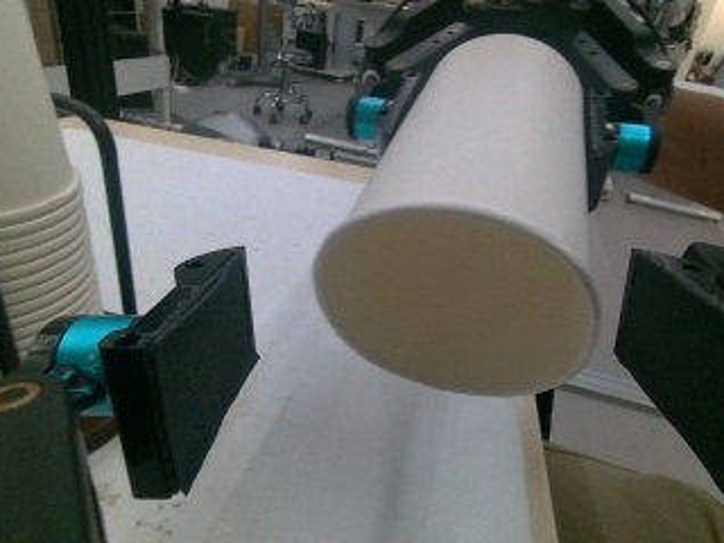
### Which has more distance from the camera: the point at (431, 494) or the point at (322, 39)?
Probably the point at (322, 39).

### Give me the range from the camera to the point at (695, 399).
The depth is 7.3 cm.

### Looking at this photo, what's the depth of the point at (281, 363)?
Close to 27.7 cm.

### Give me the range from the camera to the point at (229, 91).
Maybe 397.1 cm.

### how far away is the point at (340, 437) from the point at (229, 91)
About 416.8 cm.

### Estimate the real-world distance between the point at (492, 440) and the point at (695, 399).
Somewhere around 18.4 cm.

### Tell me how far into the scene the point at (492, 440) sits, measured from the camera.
It's about 24.5 cm away.

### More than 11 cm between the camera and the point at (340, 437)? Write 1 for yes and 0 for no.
1

